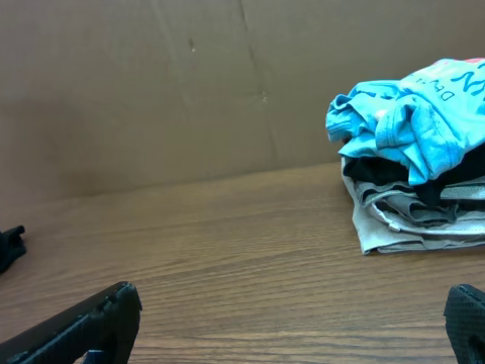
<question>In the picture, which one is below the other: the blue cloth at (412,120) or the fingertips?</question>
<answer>The fingertips</answer>
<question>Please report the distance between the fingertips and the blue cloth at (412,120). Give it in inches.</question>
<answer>Approximately 10.9 inches</answer>
